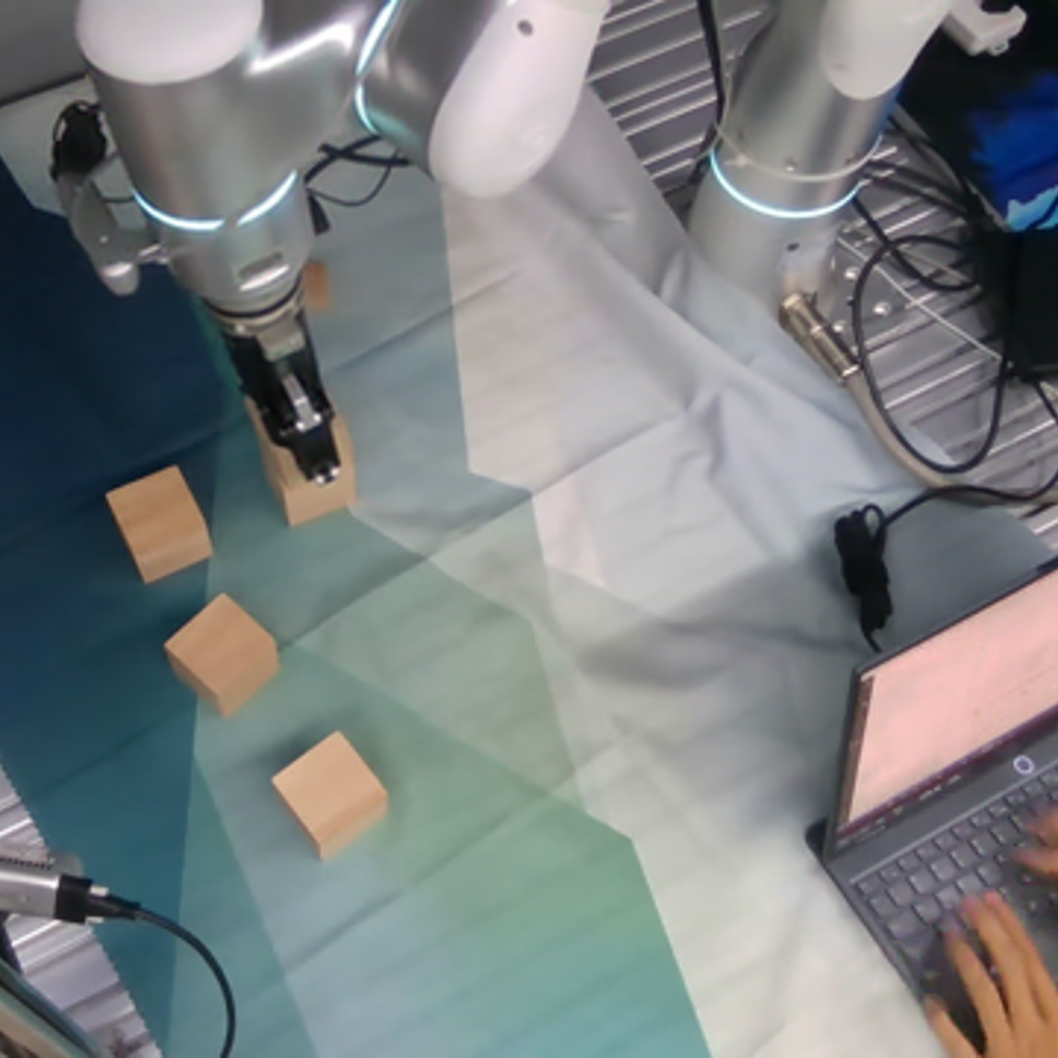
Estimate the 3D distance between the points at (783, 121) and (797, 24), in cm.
8.3
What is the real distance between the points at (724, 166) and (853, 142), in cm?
10.3
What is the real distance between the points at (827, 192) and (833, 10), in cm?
19.5
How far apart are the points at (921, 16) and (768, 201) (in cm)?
18.9
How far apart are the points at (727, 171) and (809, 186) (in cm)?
6.7
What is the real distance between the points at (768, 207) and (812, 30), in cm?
17.6
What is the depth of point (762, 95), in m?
1.000
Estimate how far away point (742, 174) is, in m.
1.066
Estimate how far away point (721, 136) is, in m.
1.068
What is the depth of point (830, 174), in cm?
104.4
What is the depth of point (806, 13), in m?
0.915
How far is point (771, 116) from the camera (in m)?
1.005
